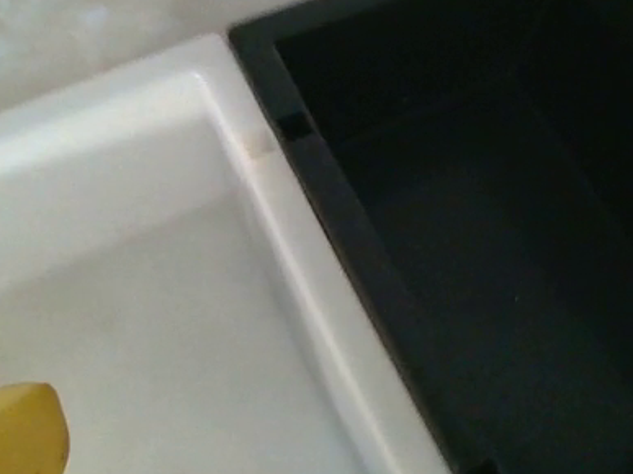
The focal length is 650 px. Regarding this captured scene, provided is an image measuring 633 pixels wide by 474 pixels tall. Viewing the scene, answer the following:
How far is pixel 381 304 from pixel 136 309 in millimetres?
110

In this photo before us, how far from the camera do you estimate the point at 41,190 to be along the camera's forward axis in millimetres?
181

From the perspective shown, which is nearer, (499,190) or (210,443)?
(210,443)

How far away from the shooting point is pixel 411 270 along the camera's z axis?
0.734 ft

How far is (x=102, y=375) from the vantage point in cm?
21.6

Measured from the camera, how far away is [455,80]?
234 mm

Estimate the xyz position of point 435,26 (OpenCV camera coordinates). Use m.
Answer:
(0.037, -0.065, 0.193)

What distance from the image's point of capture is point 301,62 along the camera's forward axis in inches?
6.98

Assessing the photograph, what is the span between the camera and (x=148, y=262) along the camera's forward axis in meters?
0.227

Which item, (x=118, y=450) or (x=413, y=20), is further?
(x=118, y=450)

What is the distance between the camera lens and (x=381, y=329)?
5.49 inches

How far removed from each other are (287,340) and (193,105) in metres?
0.086

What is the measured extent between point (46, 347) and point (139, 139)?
0.272ft

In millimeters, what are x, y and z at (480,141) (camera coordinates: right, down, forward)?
(63, -37, 240)

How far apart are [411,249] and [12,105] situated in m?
0.158

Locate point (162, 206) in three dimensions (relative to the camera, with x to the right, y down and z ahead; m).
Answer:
(-0.052, -0.011, 0.223)

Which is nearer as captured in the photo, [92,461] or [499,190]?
[92,461]

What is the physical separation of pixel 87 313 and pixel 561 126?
0.181m

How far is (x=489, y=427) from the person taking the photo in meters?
0.207

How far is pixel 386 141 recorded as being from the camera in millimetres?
240

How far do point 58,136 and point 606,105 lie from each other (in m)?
0.167

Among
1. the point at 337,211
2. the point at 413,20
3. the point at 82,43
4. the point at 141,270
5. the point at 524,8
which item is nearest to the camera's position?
the point at 337,211

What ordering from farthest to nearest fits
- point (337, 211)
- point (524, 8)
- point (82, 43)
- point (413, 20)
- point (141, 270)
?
point (82, 43) → point (141, 270) → point (524, 8) → point (413, 20) → point (337, 211)
